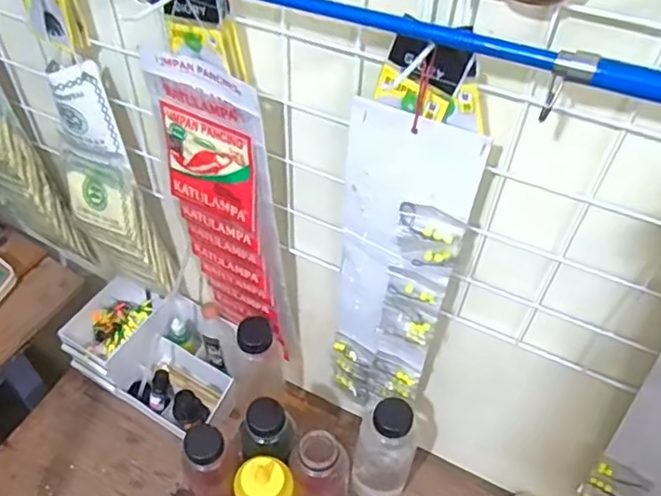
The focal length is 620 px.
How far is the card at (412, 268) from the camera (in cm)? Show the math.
Edges: (424, 117), (343, 392)
Real size ≈ 25.9 cm
Size in the image = sqrt((424 - 343)^2 + (392 - 117)^2) = 287 px
Distance from the camera = focal length * real size / size in the image = 620 * 25.9 / 287 = 56.0 cm
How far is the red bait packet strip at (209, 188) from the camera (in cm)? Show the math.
Edges: (219, 67), (284, 357)
Real size ≈ 29.1 cm
Size in the image = sqrt((284 - 219)^2 + (357 - 67)^2) = 297 px
Distance from the camera = focal length * real size / size in the image = 620 * 29.1 / 297 = 60.7 cm
